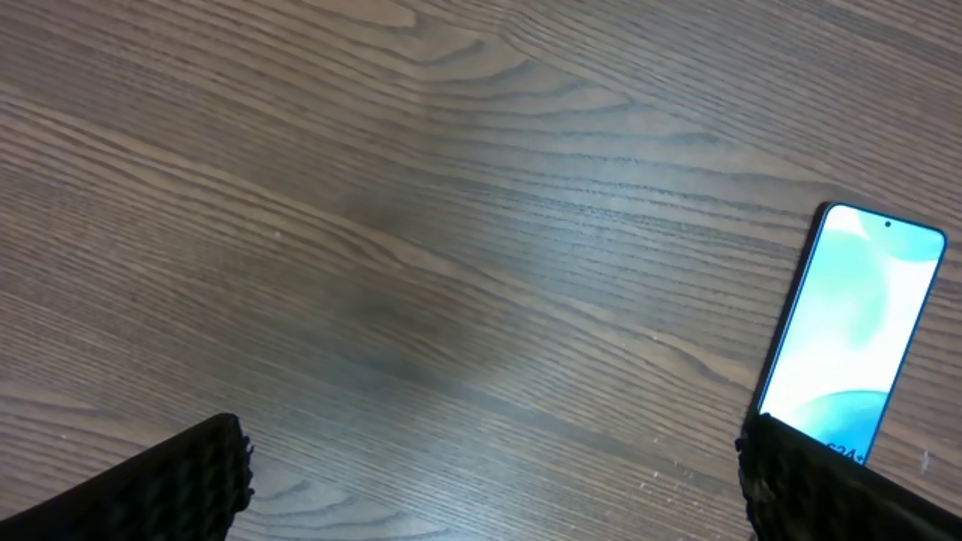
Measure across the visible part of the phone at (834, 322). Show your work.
Actual size ≈ 7.8 cm
Edges: (786, 304), (906, 349)
Size in pixels = sqrt((906 - 786)^2 + (349 - 304)^2) = 128 px
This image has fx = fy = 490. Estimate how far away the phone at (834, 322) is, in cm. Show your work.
Depth = focal length * actual size / size in pixels = 490 * 7.8 / 128 = 29.9 cm
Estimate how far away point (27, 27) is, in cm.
27.1
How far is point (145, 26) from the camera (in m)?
0.272
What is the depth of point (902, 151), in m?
0.286
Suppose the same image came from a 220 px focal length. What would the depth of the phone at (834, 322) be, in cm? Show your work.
Depth = focal length * actual size / size in pixels = 220 * 7.8 / 128 = 13.4 cm
